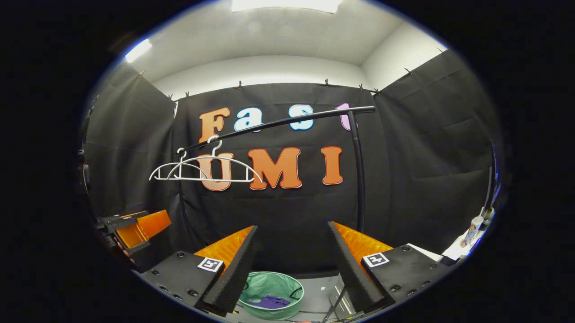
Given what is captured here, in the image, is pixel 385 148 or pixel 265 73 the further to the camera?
pixel 265 73

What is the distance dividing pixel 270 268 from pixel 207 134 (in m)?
1.440

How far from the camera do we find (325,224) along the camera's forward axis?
3.397ft

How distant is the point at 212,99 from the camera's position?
42.48 inches

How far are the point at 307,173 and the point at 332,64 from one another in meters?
2.442

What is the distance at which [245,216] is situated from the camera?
1.002 metres

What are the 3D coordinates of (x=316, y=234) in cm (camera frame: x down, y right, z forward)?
(63.7, 22.2, 102.0)

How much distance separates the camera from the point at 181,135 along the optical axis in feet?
3.361

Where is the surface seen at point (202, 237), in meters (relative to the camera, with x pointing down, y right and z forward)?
(0.754, -0.792, 0.986)

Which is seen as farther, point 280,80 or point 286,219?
point 280,80

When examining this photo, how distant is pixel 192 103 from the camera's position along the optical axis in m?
1.052

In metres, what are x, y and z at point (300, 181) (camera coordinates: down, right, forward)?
(0.135, 0.082, 1.051)

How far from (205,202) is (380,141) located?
5.293 ft

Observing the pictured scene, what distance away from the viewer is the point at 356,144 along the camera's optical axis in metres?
0.333

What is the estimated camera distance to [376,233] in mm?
1027

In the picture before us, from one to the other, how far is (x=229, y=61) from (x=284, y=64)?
93.8 cm

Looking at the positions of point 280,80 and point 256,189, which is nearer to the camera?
point 256,189

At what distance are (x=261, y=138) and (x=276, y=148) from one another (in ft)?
0.467

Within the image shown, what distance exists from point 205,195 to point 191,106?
950 mm

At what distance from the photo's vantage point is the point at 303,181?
1.053 meters

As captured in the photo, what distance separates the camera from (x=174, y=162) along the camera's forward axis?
3.356 ft
